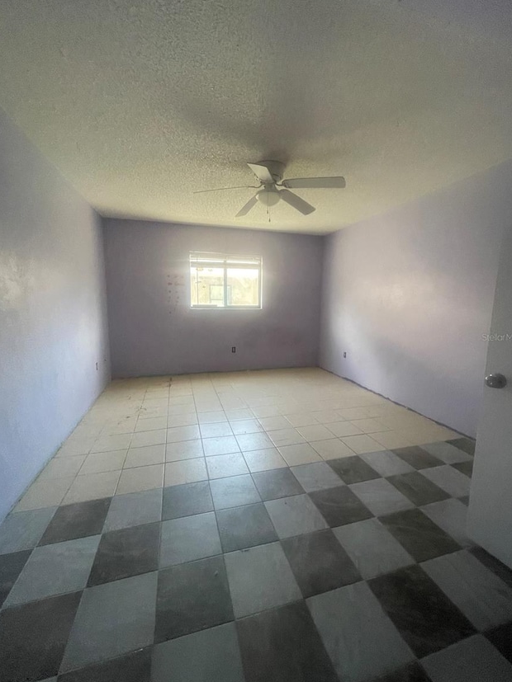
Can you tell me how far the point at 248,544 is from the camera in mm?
1480

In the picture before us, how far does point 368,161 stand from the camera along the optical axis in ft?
7.44

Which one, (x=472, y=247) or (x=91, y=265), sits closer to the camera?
(x=472, y=247)

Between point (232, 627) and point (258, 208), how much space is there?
146 inches

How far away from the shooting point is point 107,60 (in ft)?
4.45

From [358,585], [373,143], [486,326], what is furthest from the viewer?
[486,326]

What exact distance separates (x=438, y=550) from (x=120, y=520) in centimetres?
182

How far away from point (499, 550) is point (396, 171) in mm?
2875

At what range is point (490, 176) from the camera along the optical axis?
7.72ft

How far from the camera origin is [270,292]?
5.00m

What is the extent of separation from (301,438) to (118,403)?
2.37 meters

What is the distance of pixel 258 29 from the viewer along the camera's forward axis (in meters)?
1.18

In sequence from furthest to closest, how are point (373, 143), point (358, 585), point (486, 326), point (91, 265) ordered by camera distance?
point (91, 265)
point (486, 326)
point (373, 143)
point (358, 585)

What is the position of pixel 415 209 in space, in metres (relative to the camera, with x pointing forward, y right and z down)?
(3.12, 1.90, -1.57)

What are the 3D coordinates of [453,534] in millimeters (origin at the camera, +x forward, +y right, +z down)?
(1540, 1139, 1116)

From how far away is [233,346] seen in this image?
4981mm

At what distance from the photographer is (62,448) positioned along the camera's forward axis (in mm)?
2415

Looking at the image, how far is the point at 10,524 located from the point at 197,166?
293 centimetres

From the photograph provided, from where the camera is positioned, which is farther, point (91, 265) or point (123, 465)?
point (91, 265)

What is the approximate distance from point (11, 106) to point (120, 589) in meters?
2.81

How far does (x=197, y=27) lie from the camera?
1.17m

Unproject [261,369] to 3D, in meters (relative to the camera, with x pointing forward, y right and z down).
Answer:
(5.17, 0.11, 0.54)

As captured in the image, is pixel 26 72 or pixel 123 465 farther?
pixel 123 465
